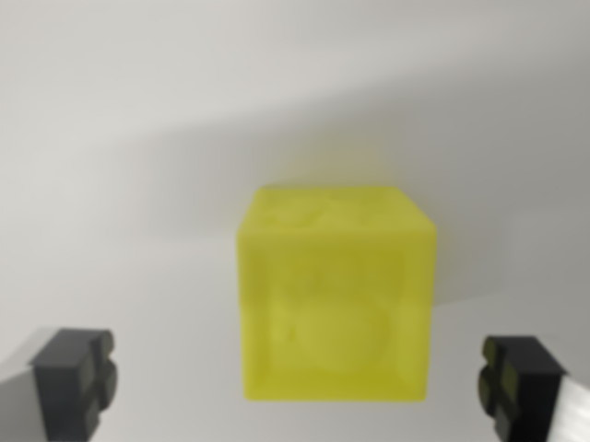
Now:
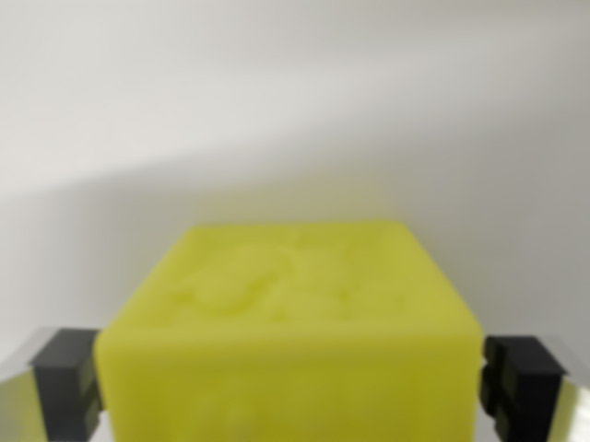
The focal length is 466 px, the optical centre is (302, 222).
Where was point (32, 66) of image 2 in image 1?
[167, 81]
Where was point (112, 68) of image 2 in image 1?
[218, 83]
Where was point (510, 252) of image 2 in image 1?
[468, 208]
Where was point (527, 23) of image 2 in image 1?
[478, 60]
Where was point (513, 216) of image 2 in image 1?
[470, 183]
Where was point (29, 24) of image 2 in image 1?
[166, 54]
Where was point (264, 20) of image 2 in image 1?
[314, 56]
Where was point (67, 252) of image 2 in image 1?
[178, 203]
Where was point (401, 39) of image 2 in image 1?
[400, 69]
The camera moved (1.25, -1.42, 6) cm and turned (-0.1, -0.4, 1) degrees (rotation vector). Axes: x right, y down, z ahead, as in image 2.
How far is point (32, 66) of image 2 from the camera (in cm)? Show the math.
Same point in image 1: (167, 81)
Lens distortion: small
Corrected for the turn = (167, 81) rotated by (0.1, 0.4, -1) degrees = (168, 83)
Parallax in x = 168 − 32 = 136 px
Pixels from centre = 168 − 302 = -134 px
Depth = (focal length × move right − pixels from centre × move ahead) ÷ parallax = (466 × 1.25 − (-134) × 6) ÷ 136 = (582.5 − (-804)) ÷ 136 = 1386.5 ÷ 136 = 10.2 cm
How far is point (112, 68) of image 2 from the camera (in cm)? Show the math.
Same point in image 1: (218, 83)
Lens distortion: small
Corrected for the turn = (218, 83) rotated by (0.1, 0.4, -1) degrees = (219, 84)
Parallax in x = 219 − 112 = 107 px
Pixels from centre = 219 − 302 = -83 px
Depth = (focal length × move right − pixels from centre × move ahead) ÷ parallax = (466 × 1.25 − (-83) × 6) ÷ 107 = (582.5 − (-498)) ÷ 107 = 1080.5 ÷ 107 = 10.1 cm
